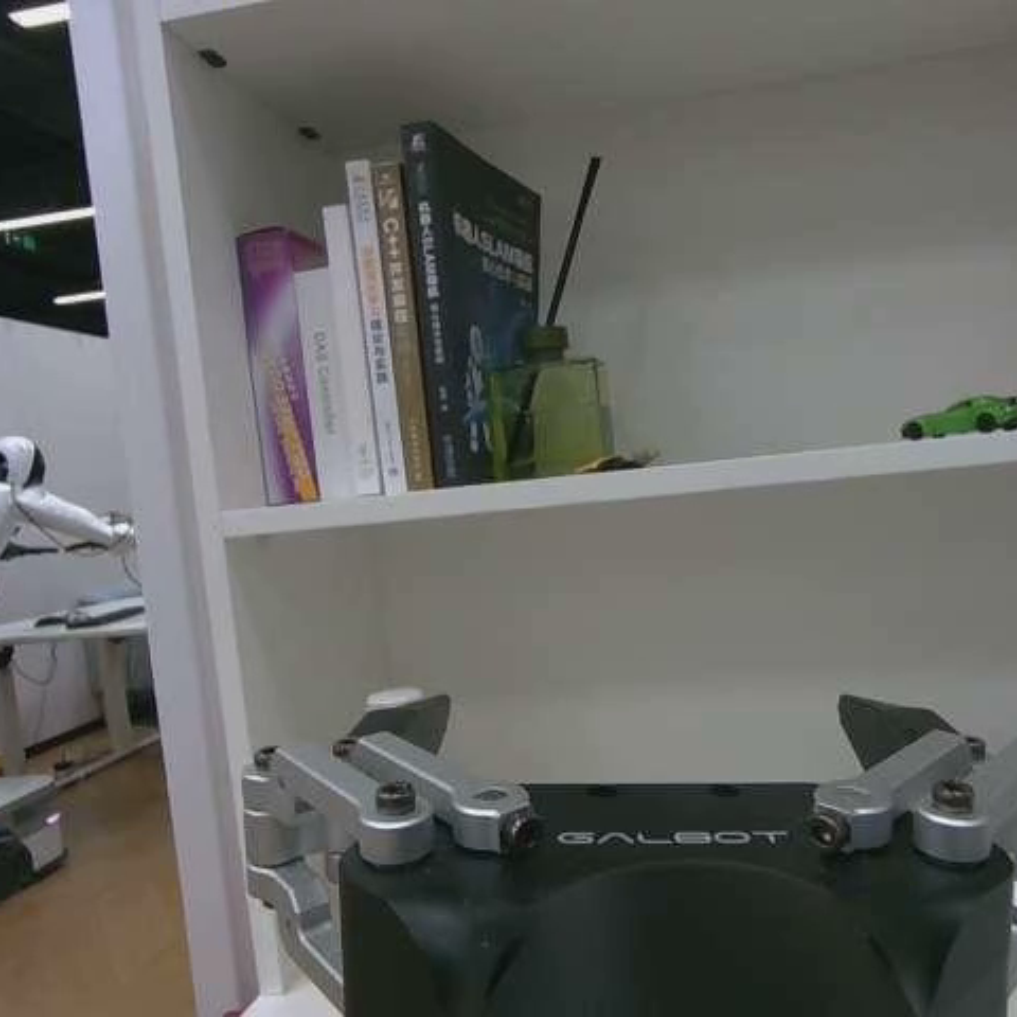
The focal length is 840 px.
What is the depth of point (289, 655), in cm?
63.6
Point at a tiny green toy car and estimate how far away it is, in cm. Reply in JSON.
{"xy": [984, 414], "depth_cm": 52.4}
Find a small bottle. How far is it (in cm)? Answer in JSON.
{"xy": [545, 401], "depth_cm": 63.9}
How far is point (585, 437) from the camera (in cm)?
63.6
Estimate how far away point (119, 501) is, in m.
4.499
